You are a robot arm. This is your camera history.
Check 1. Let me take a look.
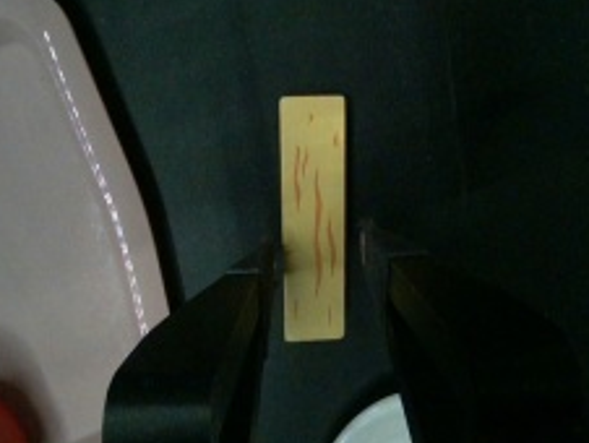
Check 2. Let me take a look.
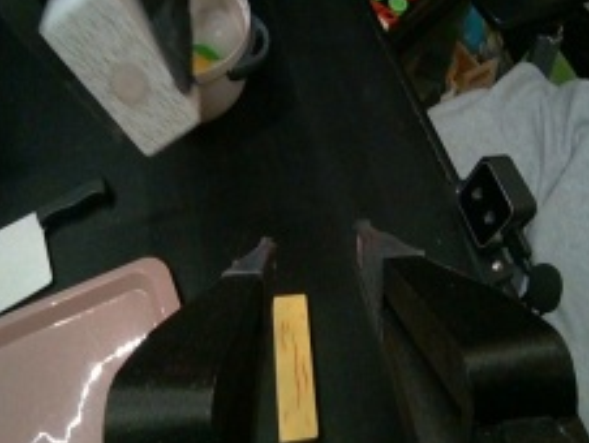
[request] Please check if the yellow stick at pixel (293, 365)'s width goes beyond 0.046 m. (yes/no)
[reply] No.
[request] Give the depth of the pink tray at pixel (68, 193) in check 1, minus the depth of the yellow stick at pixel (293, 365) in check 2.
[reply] -0.110 m.
